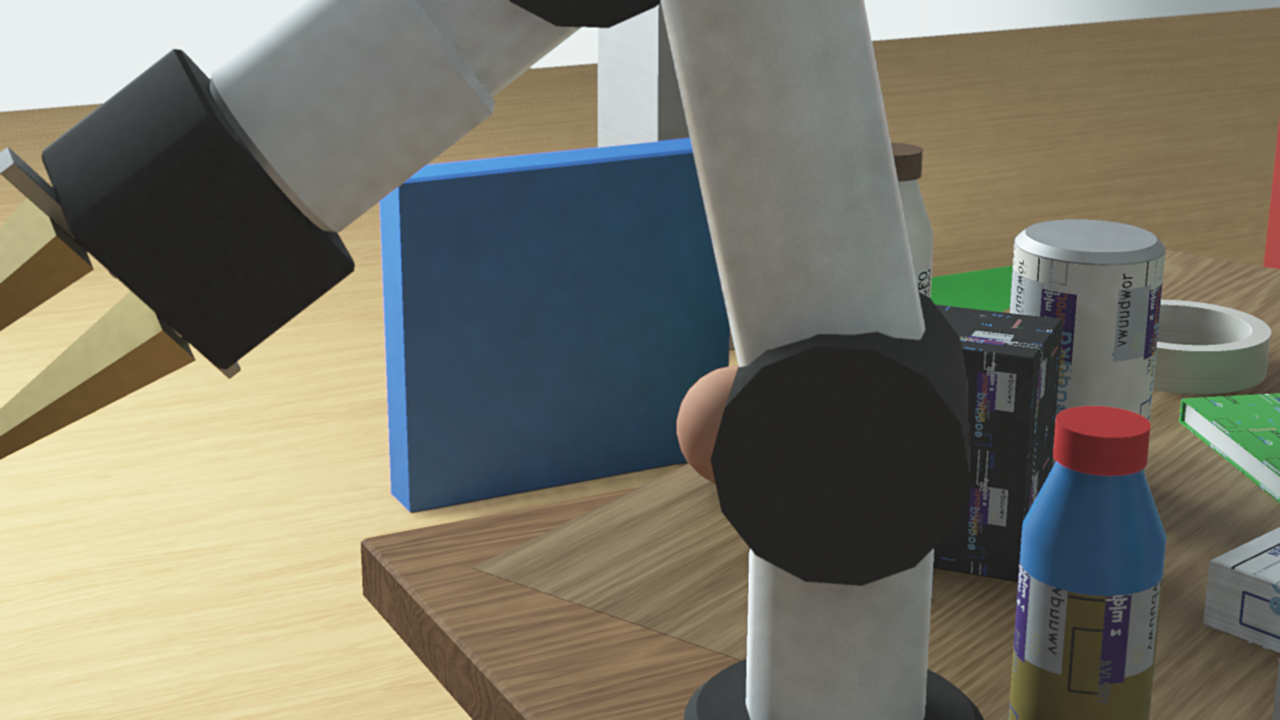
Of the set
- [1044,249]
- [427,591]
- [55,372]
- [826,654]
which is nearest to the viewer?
[826,654]

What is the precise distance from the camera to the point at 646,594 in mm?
806

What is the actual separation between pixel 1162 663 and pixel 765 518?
0.802 feet

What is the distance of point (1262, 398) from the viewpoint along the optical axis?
1.001m

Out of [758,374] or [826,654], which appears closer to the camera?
[758,374]

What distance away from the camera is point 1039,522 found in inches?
25.22

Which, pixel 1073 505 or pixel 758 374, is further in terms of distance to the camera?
pixel 1073 505

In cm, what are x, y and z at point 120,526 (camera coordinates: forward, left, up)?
(244.8, 64.7, -20.7)

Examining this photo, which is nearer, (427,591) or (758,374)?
(758,374)

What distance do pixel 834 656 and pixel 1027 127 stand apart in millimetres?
4369

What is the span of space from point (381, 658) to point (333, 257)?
150.7 cm

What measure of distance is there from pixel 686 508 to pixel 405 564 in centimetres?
13.6

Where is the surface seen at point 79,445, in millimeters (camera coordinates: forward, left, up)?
(2717, 775, -118)

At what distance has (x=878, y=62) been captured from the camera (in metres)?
5.716

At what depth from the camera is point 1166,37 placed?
618.1 cm

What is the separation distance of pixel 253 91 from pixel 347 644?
1579mm

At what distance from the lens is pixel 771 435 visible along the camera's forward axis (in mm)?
572

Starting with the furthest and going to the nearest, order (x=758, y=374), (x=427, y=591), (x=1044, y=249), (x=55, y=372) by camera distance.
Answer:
1. (x=1044, y=249)
2. (x=427, y=591)
3. (x=55, y=372)
4. (x=758, y=374)

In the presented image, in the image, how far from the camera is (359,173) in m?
0.635

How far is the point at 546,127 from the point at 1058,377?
4019mm

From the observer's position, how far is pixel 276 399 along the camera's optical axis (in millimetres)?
2901

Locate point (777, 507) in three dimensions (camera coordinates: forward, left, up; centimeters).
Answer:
(57.9, -4.0, -4.3)

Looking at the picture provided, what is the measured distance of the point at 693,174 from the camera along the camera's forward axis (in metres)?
2.536
